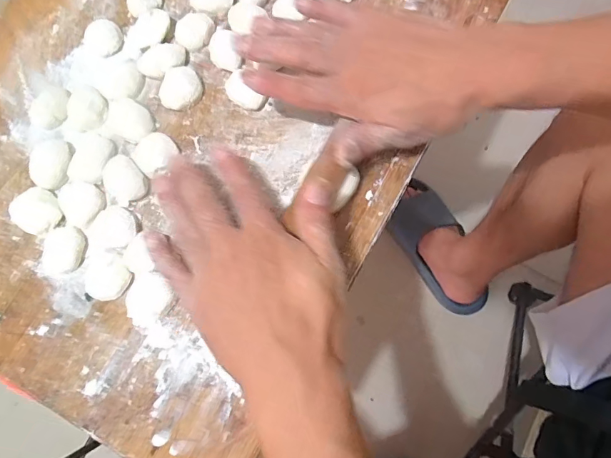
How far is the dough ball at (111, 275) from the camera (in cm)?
32.1
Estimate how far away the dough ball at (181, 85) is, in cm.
35.7
